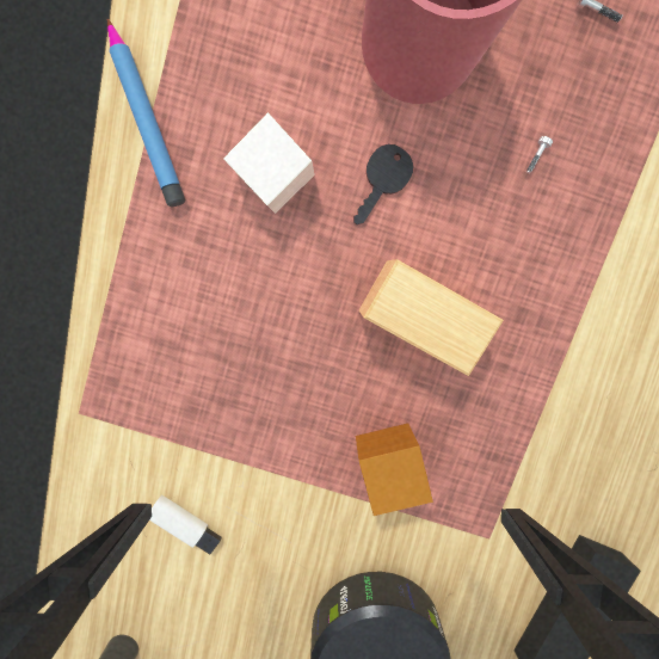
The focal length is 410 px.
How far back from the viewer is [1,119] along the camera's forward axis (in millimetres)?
526

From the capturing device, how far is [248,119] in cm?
23.1

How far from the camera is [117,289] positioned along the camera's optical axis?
0.805 feet

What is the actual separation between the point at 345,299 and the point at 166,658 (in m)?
0.28

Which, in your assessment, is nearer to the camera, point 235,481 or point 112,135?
point 112,135

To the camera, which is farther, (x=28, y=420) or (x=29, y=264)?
(x=28, y=420)

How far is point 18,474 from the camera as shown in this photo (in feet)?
2.34

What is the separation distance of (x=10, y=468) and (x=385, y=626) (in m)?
0.73

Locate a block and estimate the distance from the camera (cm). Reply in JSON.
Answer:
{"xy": [430, 315], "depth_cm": 20.6}

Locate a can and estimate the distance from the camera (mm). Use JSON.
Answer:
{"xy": [377, 622], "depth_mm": 239}

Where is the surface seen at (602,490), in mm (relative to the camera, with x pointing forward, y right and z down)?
(264, 174, 102)

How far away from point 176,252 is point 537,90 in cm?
22.4

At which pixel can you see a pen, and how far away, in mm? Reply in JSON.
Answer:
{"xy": [145, 118], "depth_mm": 221}

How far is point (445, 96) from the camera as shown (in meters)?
0.23

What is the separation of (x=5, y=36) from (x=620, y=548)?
811 millimetres

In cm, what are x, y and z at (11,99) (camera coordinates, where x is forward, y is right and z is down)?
(53.3, -41.4, -29.9)

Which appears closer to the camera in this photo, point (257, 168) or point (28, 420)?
point (257, 168)

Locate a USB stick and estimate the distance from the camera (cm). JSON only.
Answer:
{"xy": [184, 525], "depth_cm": 25.8}

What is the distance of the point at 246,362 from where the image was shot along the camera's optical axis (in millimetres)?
251

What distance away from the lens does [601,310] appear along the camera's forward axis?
24.7cm

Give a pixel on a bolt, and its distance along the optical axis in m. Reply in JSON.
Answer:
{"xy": [543, 145], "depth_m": 0.227}

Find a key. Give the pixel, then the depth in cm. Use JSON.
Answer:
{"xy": [385, 177], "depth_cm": 23.1}

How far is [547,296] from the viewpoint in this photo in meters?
0.24
